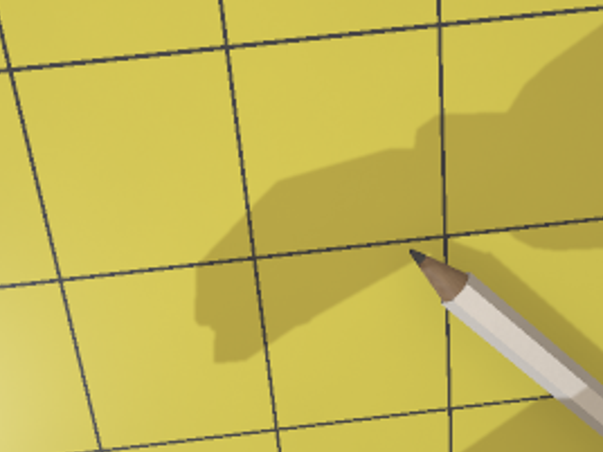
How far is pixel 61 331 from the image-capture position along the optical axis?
0.146 meters

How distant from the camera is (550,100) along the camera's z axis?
0.144m

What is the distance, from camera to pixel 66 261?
14.3 centimetres

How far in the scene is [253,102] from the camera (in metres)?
0.140

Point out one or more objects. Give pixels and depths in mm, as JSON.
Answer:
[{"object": "pencil", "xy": [577, 390], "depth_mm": 146}]

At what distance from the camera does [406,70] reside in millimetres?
141

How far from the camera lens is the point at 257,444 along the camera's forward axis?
15.3 cm

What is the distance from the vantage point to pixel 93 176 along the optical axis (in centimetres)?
14.1
